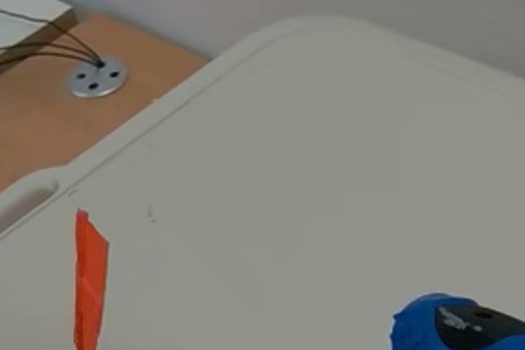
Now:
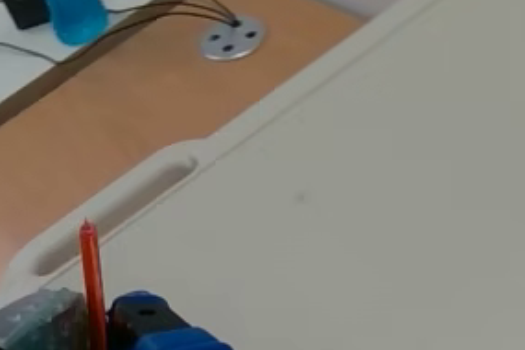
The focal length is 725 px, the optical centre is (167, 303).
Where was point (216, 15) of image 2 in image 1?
[82, 56]
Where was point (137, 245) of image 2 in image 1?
[5, 259]
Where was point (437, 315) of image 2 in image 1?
[260, 306]
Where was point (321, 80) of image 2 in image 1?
[165, 113]
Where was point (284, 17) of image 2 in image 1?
[144, 58]
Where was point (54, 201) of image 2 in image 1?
out of view
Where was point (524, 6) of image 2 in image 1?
[330, 53]
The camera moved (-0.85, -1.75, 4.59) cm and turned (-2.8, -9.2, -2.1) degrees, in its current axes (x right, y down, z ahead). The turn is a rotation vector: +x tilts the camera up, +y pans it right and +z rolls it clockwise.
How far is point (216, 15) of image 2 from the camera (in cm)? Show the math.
In image 1: (82, 56)
Lens distortion: small
With the camera's turn undone = (82, 56) rotated by (2.8, 9.2, 2.1) degrees = (208, 16)
Disparity in x = 208 - 216 = -8 px, too small to triangulate
Depth by eye ≈ 83.5 cm
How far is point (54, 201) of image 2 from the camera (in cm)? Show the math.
In image 1: out of view, so can't triangulate
Depth by eye ≈ 72.9 cm
